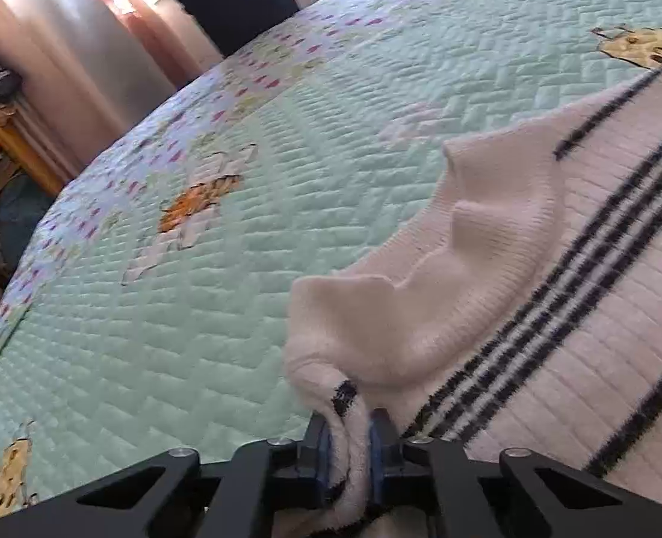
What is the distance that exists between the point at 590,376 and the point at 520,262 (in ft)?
0.173

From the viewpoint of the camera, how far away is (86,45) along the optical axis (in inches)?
63.11

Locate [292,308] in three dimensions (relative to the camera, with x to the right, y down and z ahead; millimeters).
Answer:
(-17, 17, 197)

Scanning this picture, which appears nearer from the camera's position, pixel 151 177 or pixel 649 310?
pixel 649 310

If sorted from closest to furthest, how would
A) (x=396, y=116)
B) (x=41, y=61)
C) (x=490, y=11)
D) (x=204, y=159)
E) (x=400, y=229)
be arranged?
(x=400, y=229) < (x=396, y=116) < (x=490, y=11) < (x=204, y=159) < (x=41, y=61)

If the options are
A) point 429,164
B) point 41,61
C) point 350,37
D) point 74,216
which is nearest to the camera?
point 429,164

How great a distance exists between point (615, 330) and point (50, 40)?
2187 mm

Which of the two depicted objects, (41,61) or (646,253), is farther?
(41,61)

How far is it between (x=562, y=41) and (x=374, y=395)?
308 millimetres

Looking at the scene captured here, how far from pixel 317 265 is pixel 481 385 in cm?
12.4

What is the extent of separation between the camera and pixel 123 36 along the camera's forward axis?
165.6 cm

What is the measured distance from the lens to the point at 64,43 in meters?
1.549

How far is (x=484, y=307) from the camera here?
155mm

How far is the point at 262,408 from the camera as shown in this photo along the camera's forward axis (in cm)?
19.1

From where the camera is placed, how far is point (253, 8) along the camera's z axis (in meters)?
1.237

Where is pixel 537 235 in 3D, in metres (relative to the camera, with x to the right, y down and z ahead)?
(0.078, -0.014, 0.159)

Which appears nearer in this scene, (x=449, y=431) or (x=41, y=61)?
(x=449, y=431)

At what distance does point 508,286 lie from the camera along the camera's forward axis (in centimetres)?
15.4

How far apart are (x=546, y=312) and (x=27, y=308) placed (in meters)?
0.687

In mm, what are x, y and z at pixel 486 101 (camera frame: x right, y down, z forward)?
(102, -114, 274)

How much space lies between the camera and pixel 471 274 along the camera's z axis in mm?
167

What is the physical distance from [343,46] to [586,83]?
16.68 inches

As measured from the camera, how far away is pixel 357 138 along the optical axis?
1.076 ft
